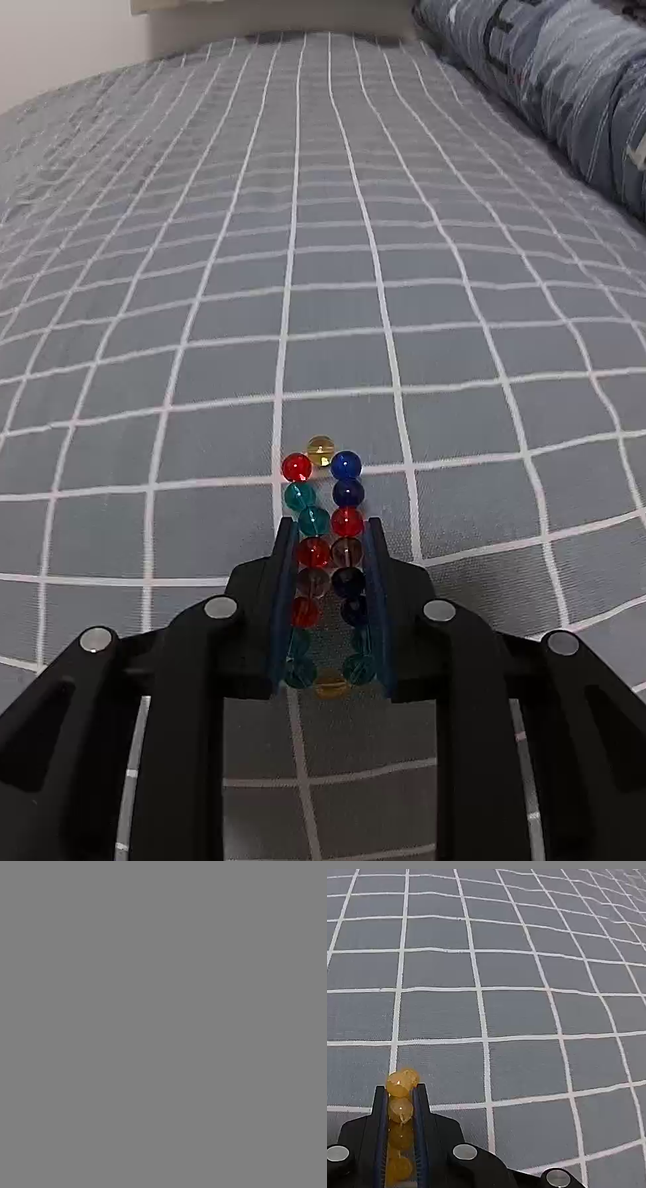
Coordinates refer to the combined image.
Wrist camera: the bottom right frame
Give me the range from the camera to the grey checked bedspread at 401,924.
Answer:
Approx. 21.2 centimetres
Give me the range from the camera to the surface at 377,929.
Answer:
Approx. 20.2 centimetres
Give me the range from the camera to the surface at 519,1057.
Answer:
Approx. 17.0 centimetres
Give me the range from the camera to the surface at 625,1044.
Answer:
Approx. 19.9 centimetres
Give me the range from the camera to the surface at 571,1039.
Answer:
Approx. 18.7 centimetres
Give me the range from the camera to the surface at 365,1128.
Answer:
Approx. 8.2 centimetres
